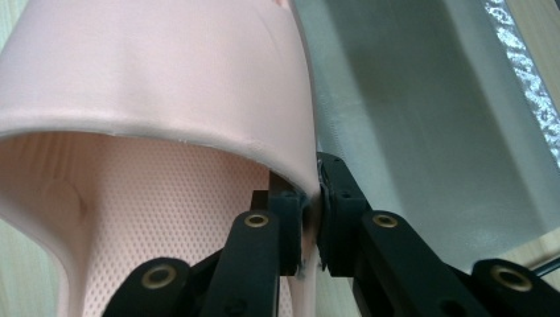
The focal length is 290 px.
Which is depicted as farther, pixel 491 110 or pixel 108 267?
pixel 491 110

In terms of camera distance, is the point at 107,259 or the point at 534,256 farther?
the point at 534,256

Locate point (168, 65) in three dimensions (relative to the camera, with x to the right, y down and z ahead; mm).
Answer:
(-28, -23, 71)

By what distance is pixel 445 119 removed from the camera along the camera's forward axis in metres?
0.272

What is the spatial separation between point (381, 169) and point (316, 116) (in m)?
0.073

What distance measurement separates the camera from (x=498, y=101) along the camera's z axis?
0.283 metres

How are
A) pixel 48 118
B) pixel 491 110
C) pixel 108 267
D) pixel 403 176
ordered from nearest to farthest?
pixel 48 118 → pixel 108 267 → pixel 403 176 → pixel 491 110

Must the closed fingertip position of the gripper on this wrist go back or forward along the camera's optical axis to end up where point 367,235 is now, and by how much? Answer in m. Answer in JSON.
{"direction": "back", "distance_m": 0.045}

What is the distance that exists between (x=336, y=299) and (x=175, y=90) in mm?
214

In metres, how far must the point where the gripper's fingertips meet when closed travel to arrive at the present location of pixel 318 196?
0.025

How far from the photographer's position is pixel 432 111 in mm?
271

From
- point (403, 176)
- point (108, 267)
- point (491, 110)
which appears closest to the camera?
point (108, 267)

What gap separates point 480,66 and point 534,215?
0.152 meters

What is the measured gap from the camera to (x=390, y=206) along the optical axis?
247 millimetres

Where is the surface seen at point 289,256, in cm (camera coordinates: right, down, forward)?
(0.3, 2.8, 8.1)

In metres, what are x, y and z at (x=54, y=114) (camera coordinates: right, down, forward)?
(-0.048, -0.009, 0.060)

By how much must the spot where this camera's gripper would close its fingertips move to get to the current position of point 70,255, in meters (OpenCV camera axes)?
(-0.104, 0.038, 0.017)

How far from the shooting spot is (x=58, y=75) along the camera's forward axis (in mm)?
64

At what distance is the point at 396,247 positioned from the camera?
0.203 feet

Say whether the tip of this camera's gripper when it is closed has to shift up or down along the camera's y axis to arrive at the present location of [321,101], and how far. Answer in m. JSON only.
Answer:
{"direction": "up", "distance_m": 0.057}

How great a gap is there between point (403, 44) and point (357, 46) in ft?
0.160

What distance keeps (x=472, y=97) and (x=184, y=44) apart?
0.299 meters

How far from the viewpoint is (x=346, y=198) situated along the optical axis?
3.05 inches

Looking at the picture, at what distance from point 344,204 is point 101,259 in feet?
0.456

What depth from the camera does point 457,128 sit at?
0.272 m

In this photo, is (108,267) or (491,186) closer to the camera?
(108,267)

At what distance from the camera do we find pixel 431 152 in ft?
0.863
